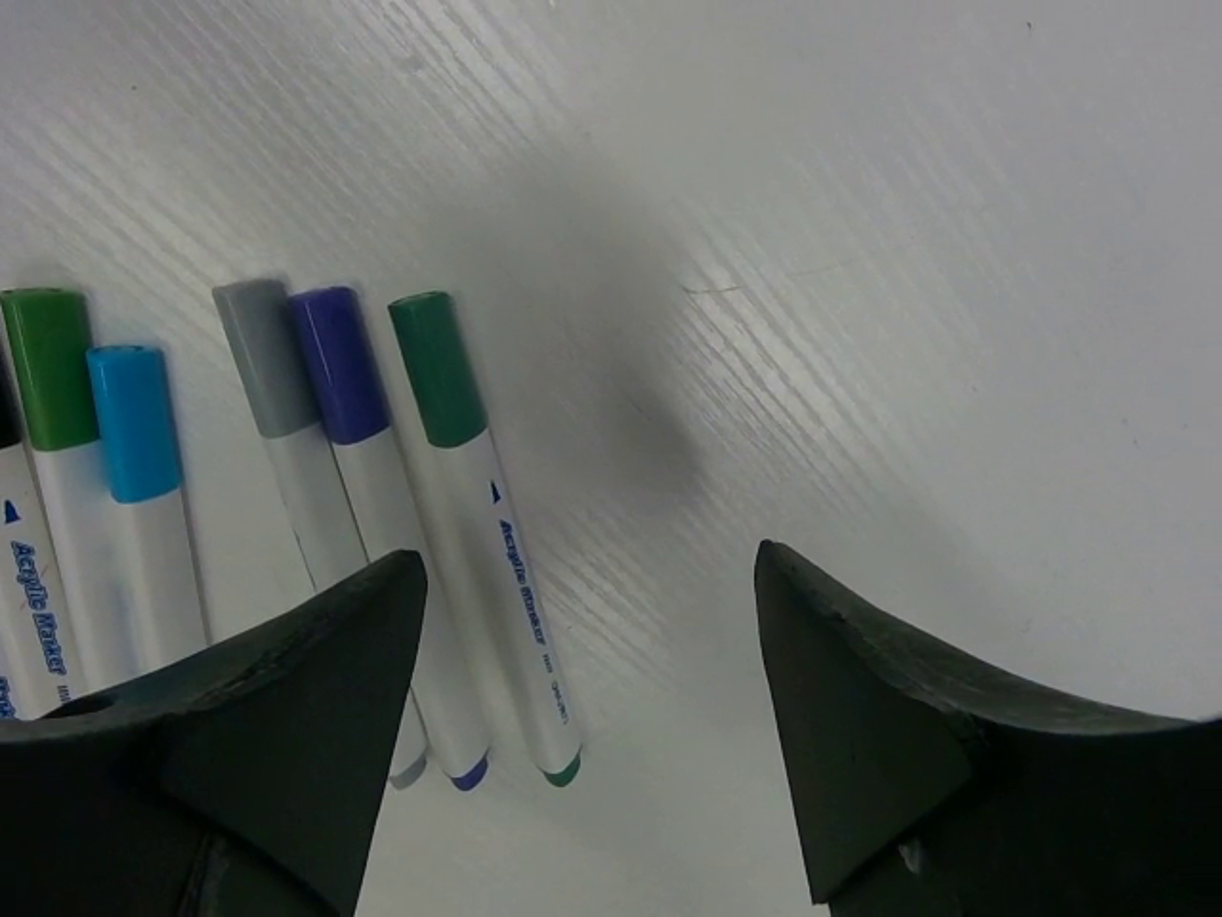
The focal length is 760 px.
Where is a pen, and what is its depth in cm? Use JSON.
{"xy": [447, 400], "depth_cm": 15.5}
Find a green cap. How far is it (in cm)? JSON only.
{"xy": [48, 319], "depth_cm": 14.2}
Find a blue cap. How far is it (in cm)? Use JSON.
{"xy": [125, 373], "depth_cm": 14.6}
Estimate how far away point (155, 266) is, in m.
0.146
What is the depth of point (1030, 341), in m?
0.172
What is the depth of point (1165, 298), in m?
0.172
